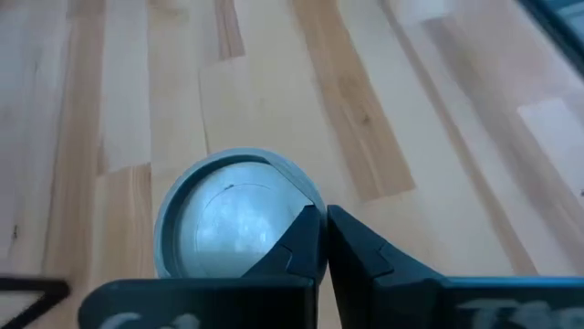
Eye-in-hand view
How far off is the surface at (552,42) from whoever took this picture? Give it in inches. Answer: 8.6in
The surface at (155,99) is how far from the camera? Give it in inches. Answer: 9.6in
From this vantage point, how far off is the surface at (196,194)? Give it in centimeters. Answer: 11.5cm
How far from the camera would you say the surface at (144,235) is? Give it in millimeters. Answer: 197mm
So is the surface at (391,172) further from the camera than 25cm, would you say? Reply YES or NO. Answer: NO
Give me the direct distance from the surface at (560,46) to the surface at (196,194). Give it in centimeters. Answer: 27.4cm
